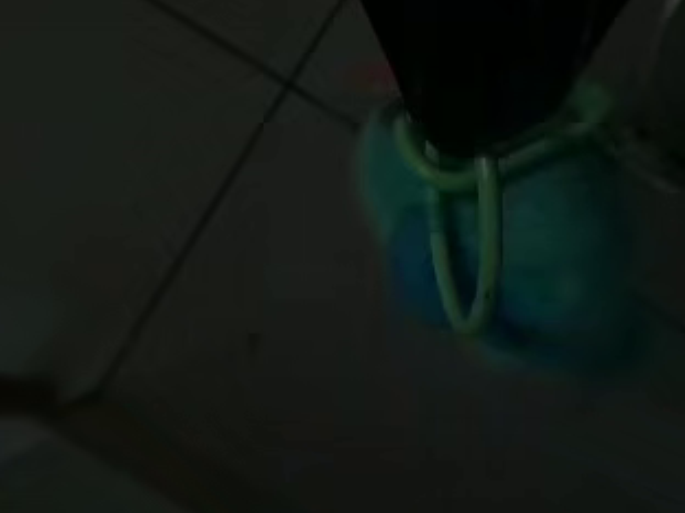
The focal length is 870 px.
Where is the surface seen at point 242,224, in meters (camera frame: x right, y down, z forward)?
(-0.069, -0.023, 0.635)

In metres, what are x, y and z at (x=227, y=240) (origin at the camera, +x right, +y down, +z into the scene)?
(-0.081, -0.012, 0.636)

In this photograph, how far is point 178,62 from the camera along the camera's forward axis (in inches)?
25.35

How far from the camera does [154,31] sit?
64.7cm

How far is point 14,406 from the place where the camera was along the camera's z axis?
0.62 meters

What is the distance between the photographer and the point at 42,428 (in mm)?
629

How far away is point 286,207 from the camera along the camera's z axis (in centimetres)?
63.1

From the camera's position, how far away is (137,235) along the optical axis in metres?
0.65

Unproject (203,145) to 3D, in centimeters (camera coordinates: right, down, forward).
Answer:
(-9.8, -8.0, 64.0)

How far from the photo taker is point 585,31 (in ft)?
0.27

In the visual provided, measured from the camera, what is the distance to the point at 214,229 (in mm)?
637

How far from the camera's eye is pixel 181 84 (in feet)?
2.11
